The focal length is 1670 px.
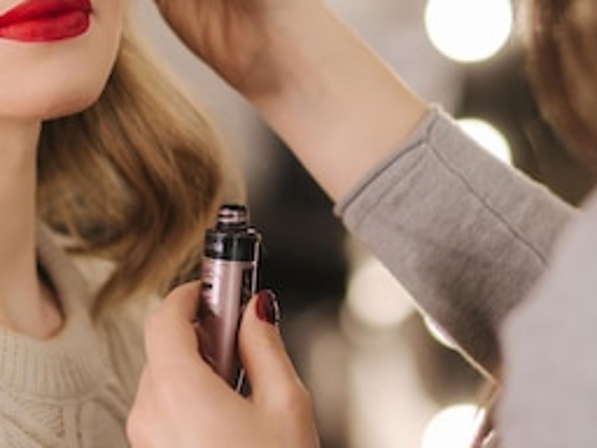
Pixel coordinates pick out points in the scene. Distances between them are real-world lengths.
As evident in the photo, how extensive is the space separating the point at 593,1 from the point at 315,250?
243 centimetres

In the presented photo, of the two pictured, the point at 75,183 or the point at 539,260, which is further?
the point at 75,183

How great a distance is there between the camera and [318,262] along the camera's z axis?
128 inches

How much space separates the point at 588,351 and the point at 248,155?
2.61 m

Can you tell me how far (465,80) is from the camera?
9.88ft

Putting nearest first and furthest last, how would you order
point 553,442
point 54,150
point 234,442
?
point 553,442 → point 234,442 → point 54,150

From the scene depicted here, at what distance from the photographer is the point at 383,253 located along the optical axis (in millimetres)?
1180

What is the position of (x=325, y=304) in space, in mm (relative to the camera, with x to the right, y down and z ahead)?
(51, 155, 3259)

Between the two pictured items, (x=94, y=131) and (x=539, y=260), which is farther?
(x=94, y=131)

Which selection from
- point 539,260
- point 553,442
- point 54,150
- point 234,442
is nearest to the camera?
point 553,442

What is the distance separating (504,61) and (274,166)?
56 centimetres

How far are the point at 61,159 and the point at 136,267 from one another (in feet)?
0.37

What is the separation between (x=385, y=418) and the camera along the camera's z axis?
320 cm

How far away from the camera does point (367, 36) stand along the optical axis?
11.3 feet

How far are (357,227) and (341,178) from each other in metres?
0.05

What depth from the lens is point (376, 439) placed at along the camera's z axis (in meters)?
3.22

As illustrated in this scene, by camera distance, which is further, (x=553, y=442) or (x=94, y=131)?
(x=94, y=131)

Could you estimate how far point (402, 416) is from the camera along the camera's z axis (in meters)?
3.20

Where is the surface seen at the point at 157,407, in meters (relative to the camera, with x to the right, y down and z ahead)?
(-0.08, 0.10, 0.96)

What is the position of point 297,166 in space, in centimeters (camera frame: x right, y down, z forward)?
(0, -11, 330)

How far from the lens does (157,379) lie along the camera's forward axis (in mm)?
966

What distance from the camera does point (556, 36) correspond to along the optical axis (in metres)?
0.83

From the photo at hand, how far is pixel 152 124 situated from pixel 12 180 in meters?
0.23
